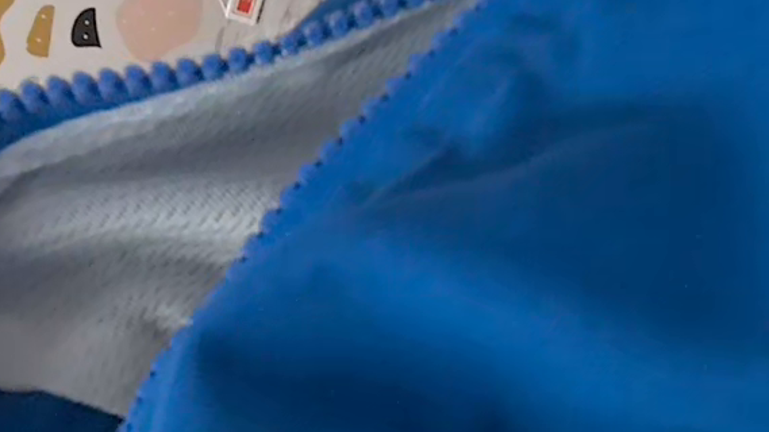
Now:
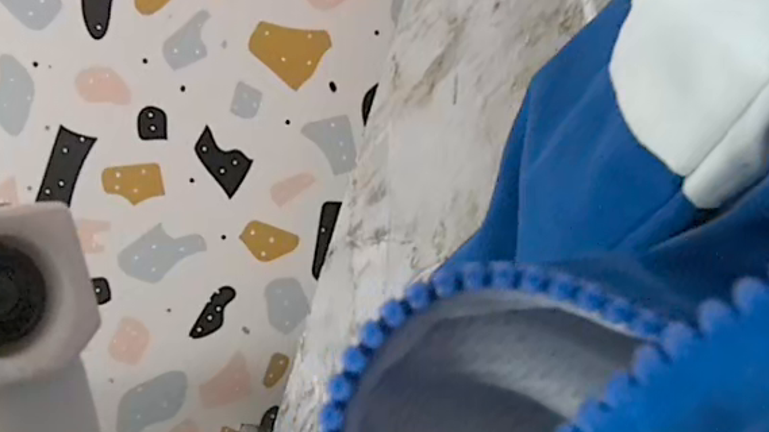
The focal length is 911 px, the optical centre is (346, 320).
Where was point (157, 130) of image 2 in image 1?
out of view
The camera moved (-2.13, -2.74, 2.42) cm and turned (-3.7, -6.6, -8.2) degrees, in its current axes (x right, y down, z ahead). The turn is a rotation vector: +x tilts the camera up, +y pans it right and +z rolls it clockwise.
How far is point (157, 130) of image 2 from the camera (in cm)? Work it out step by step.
In image 1: out of view, so can't triangulate
Estimated depth ≈ 61.0 cm
